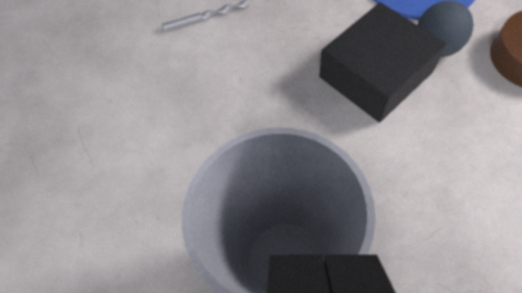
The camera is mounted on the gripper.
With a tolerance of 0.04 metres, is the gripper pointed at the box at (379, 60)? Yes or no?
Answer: No
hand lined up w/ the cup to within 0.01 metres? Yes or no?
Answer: No
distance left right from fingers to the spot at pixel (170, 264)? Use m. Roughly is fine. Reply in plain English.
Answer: 0.08 metres to the left, more or less.
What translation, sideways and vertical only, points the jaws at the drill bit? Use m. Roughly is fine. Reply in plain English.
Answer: Jog 0.08 metres to the left and 0.09 metres up.
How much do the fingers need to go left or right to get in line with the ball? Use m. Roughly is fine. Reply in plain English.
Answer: Should be 0.11 metres to the right.
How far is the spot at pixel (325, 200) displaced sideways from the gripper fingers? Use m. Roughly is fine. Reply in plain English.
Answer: Close to 0.01 metres to the right.
